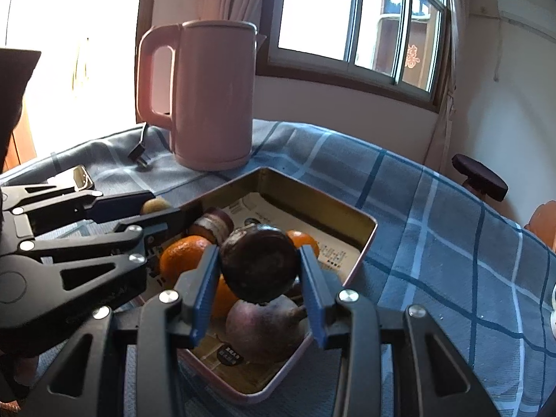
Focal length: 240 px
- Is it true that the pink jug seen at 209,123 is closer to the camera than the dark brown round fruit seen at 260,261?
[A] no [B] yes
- A
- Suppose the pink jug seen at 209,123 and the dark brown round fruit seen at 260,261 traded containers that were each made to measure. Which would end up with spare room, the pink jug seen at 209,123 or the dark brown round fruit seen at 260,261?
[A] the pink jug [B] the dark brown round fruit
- B
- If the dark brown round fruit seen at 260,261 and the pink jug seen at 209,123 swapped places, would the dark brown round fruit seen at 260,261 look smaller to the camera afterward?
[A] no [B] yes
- B
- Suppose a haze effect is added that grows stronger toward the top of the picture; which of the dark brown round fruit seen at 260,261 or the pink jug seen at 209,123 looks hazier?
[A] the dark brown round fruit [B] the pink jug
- B
